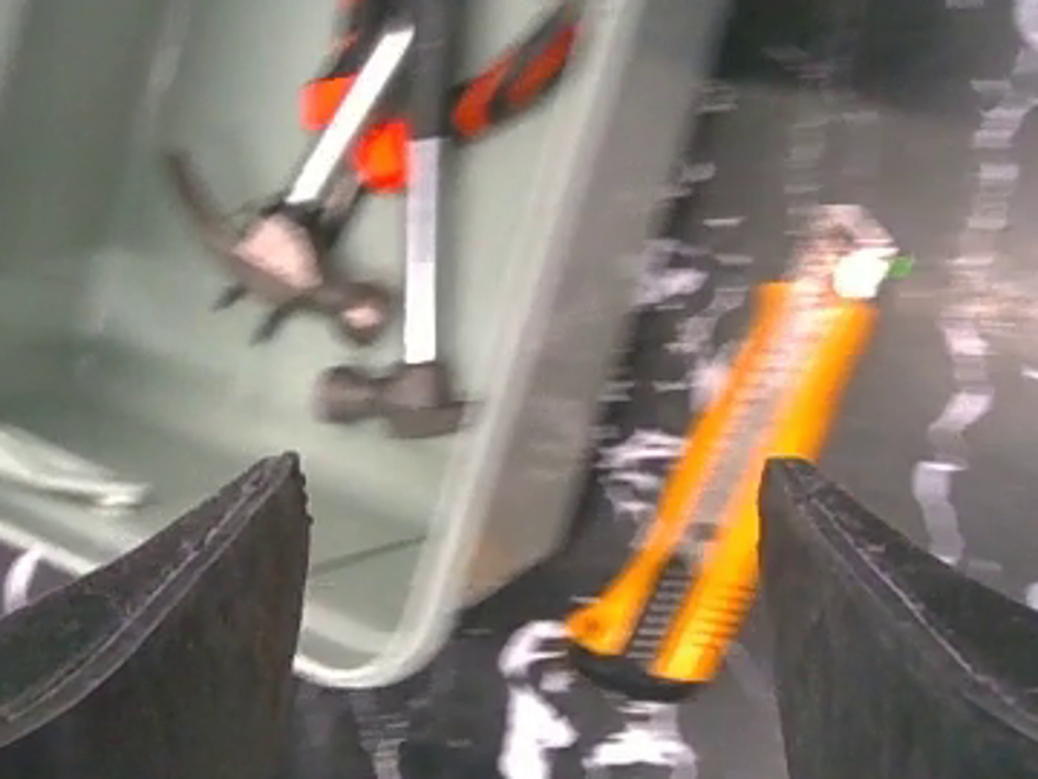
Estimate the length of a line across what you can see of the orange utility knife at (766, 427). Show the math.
Physical size ≈ 14.2 cm
Opposite edges: (617, 689), (881, 229)
Size in pixels = √((881 − 617)² + (689 − 229)²) = 530 px
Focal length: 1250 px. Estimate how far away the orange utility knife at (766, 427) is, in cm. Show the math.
Distance = focal length × physical size / size in pixels = 1250 × 14.2 / 530 = 33.5 cm
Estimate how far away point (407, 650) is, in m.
0.253
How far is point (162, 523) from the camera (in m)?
0.315
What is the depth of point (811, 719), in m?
0.119
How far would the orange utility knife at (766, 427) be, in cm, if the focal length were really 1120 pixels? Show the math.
Distance = focal length × physical size / size in pixels = 1120 × 14.2 / 530 = 30.0 cm
